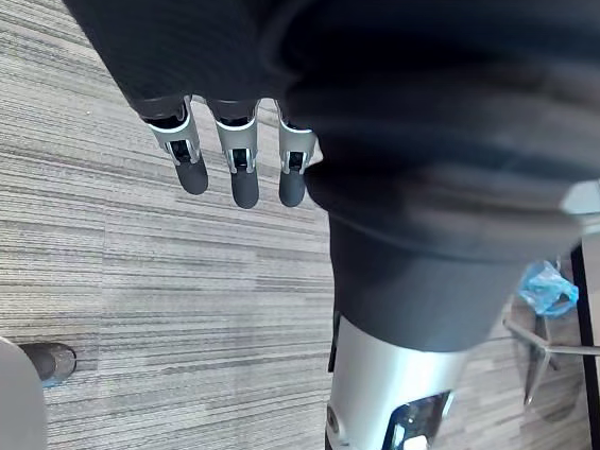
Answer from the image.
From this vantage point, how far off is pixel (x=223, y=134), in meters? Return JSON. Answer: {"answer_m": 0.155}
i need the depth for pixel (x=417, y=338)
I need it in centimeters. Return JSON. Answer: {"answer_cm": 7.1}
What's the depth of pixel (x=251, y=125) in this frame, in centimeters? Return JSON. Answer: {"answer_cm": 15.3}
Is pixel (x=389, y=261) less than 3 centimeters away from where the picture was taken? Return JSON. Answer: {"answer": false}
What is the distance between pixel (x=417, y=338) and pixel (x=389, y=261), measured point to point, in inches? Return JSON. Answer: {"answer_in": 0.8}
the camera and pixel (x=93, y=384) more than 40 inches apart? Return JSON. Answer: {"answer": false}
